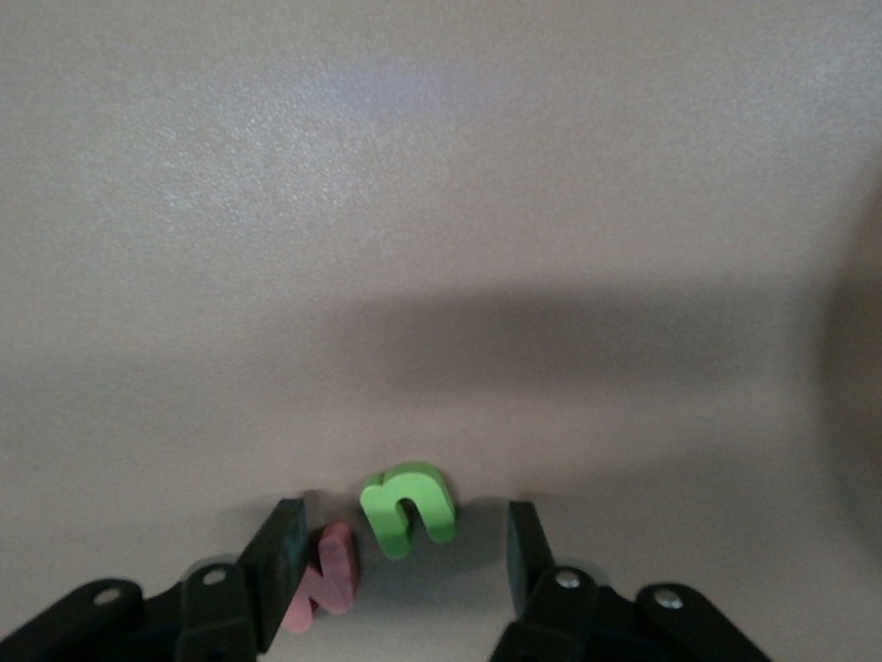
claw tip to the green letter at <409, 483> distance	2.0 centimeters
